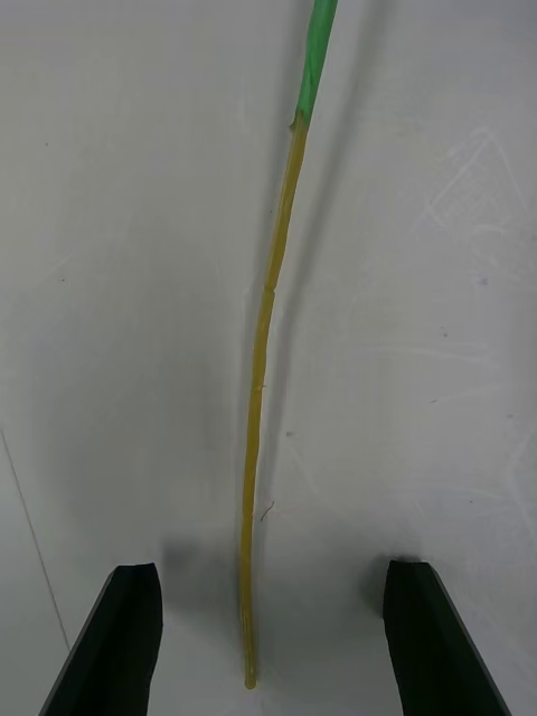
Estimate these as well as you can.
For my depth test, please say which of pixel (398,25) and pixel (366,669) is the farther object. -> pixel (366,669)
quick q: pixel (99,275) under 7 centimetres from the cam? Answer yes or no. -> no
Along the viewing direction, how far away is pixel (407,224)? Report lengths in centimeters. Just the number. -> 8.5
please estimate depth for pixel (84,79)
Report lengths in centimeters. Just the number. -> 8.8
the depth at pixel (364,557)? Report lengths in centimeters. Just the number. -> 10.1
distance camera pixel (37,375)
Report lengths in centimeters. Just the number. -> 10.4
